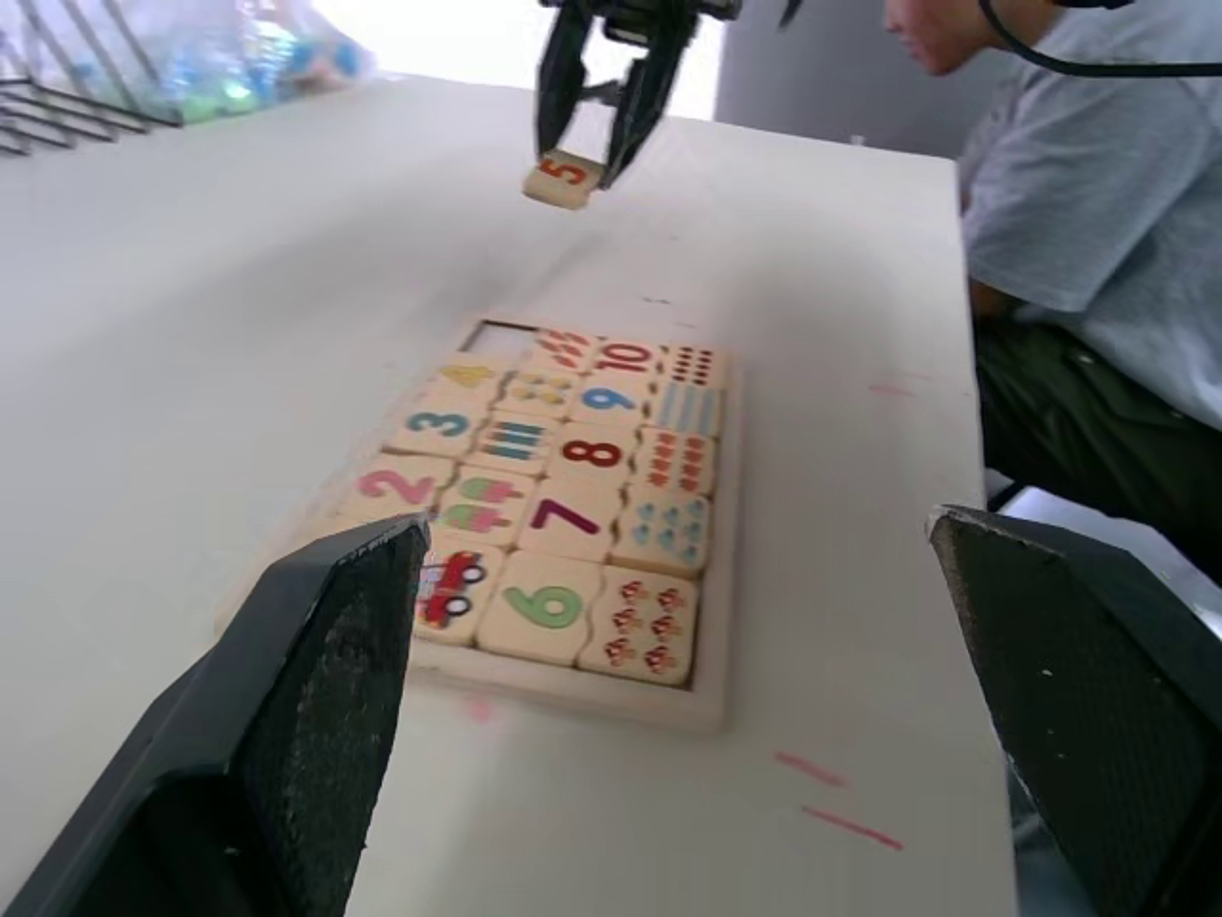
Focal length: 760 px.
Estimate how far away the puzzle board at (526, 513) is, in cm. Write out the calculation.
Actual span ≈ 12.7 cm
Opposite edges: (332, 486), (733, 542)
Apparent span = √((733 − 332)² + (542 − 486)²) = 405 px
Depth = focal length × actual span ÷ apparent span = 760 × 12.7 ÷ 405 = 23.8 cm
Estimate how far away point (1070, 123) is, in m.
0.724
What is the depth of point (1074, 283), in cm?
77.0
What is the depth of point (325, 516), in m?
0.224
